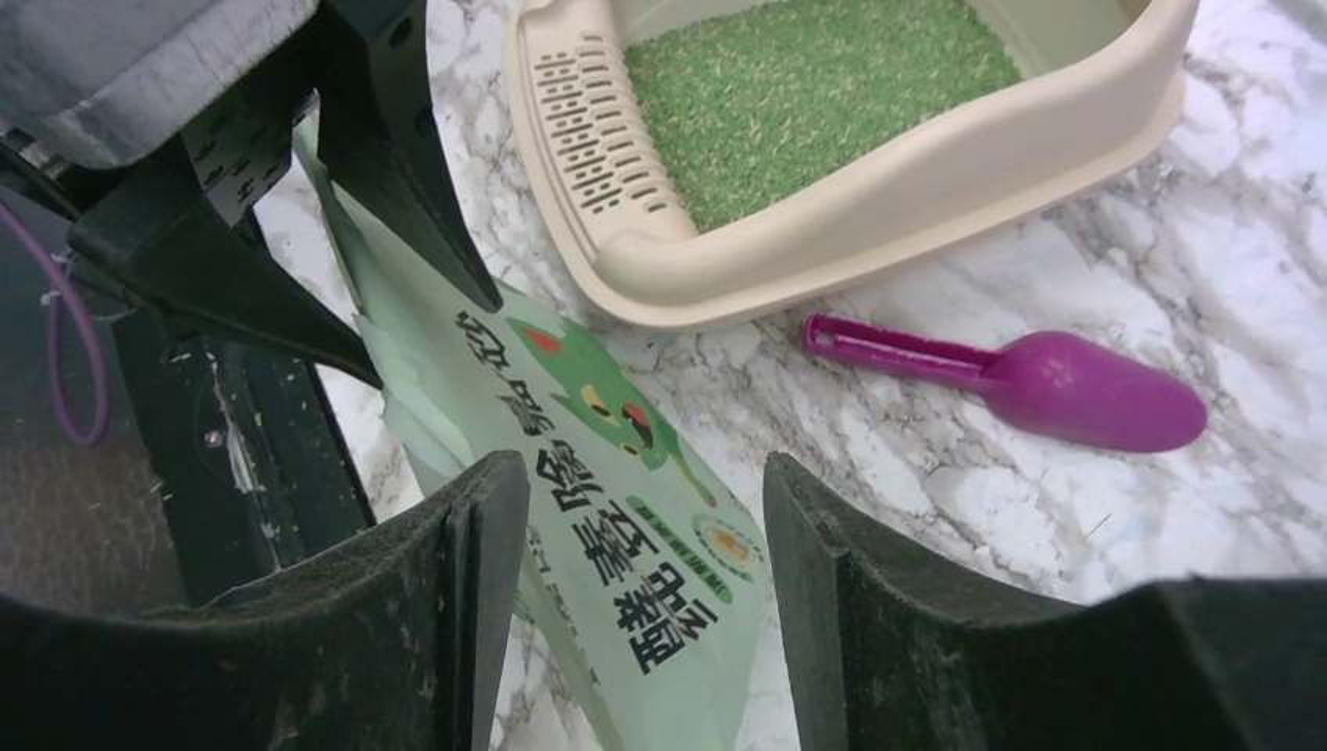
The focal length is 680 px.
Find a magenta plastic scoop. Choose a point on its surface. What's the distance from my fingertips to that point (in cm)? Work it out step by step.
Where the fingertips would meet: at (643, 466), depth ~ 14.9 cm
Magenta plastic scoop: at (1061, 387), depth ~ 36.9 cm
Ahead = object depth - fingertip depth = 36.9 - 14.9 = 22.0 cm
Right of the fingertips ~ 22.1 cm
Down from the fingertips ~ -1.5 cm
Straight-line distance = sqrt(ahead**2 + right**2 + down**2) = sqrt(22.0**2 + 22.1**2 + (-1.5)**2) = 31.2 cm
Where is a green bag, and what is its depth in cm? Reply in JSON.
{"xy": [642, 567], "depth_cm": 22.6}
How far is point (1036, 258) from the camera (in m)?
0.432
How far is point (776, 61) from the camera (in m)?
0.483
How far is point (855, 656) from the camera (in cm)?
7.5
